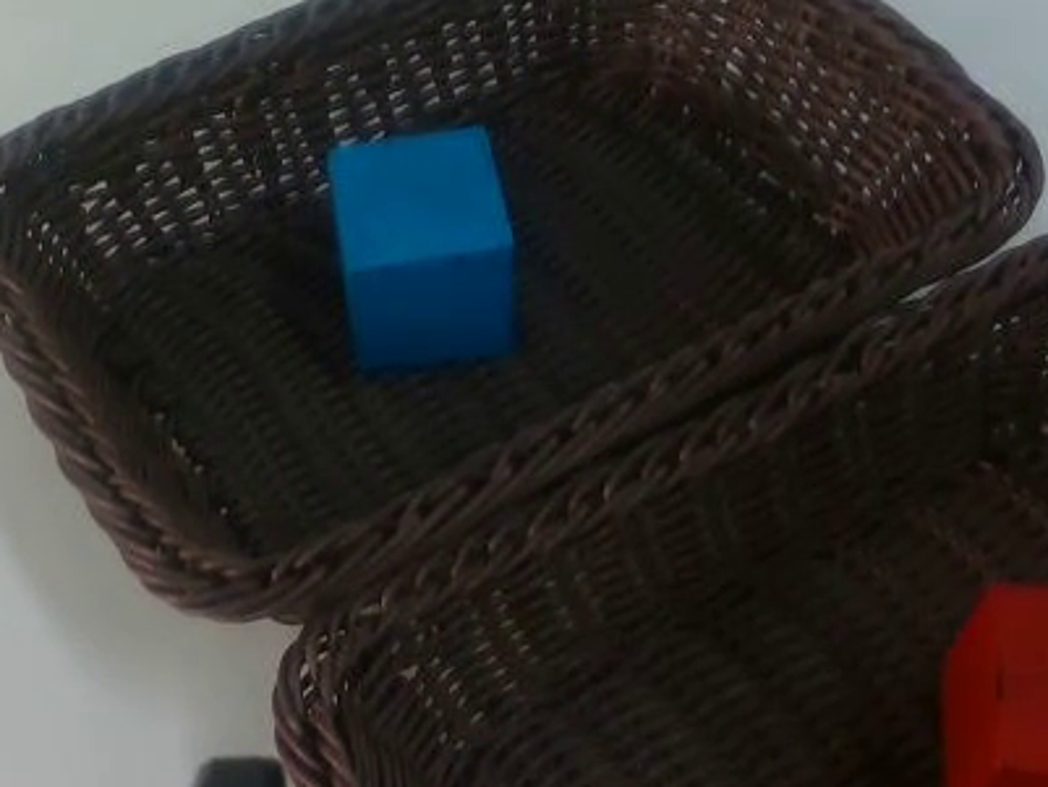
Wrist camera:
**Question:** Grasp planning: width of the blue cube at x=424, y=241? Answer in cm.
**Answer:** about 4.9 cm

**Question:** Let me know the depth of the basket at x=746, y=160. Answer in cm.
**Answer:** about 54.4 cm

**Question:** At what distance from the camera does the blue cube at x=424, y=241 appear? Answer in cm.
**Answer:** about 46.2 cm

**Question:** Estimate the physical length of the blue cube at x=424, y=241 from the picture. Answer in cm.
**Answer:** about 6.9 cm

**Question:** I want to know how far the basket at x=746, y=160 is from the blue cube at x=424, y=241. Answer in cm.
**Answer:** about 14.4 cm

